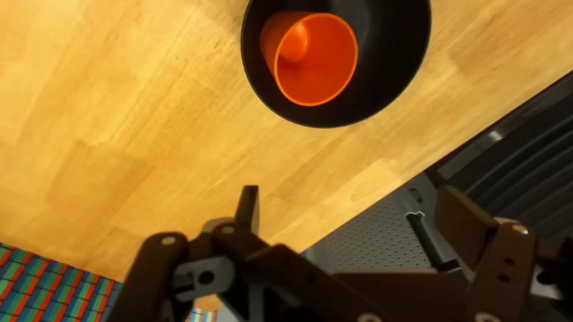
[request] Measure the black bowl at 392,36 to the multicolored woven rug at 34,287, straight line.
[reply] Approximately 66.1 cm.
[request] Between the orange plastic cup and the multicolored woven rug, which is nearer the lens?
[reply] The orange plastic cup.
